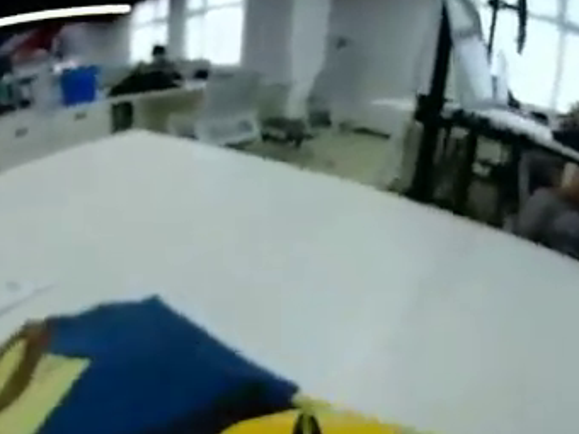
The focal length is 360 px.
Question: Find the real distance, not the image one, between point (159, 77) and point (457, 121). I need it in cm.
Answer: 239.2 centimetres

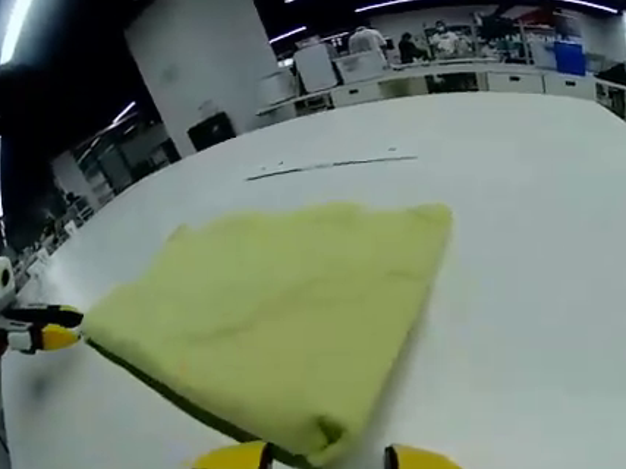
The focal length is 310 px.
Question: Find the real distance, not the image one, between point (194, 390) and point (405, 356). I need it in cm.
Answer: 12.3 centimetres

